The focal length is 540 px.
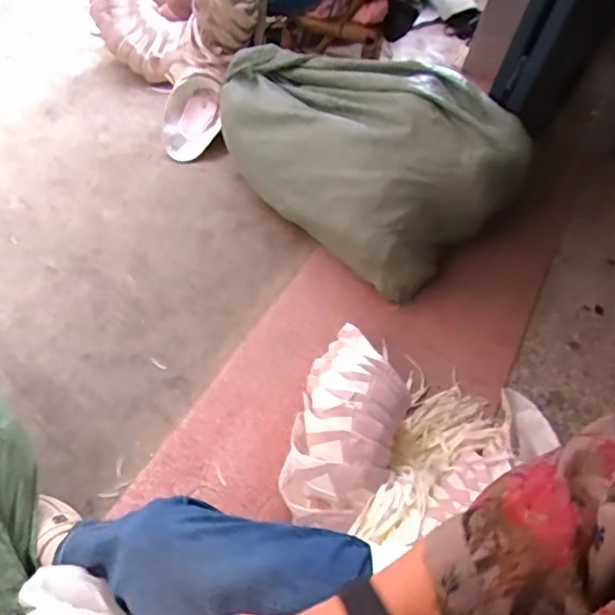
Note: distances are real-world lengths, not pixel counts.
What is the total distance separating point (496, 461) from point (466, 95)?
30.11 inches

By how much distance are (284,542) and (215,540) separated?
0.059m

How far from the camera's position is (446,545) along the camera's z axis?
0.330m

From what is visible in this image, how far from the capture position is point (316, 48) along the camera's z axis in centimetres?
175.3

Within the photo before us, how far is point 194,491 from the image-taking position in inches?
35.98

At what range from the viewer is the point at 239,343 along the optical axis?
3.645ft

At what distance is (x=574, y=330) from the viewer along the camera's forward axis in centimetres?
127.1

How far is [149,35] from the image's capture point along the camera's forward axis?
5.449 ft

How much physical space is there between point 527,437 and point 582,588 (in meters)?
0.794

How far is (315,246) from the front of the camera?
4.300 feet

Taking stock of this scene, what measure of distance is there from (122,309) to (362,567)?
2.811 ft

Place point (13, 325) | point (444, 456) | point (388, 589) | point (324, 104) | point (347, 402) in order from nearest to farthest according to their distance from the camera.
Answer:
point (388, 589) → point (347, 402) → point (444, 456) → point (13, 325) → point (324, 104)

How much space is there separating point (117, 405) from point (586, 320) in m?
1.060

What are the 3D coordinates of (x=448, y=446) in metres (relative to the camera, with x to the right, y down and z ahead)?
(0.257, 0.255, 0.998)

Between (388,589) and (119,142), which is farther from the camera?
(119,142)

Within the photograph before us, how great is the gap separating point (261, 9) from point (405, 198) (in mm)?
804

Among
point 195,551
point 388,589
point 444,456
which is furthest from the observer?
point 444,456

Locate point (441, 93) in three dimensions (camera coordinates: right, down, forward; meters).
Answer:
(0.283, -0.454, 1.157)

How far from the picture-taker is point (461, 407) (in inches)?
43.03

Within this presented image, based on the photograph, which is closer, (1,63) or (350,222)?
(350,222)

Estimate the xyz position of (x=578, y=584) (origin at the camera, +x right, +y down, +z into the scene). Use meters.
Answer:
(0.143, 0.146, 0.290)

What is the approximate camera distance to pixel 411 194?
1.108m

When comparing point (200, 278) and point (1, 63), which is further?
point (1, 63)
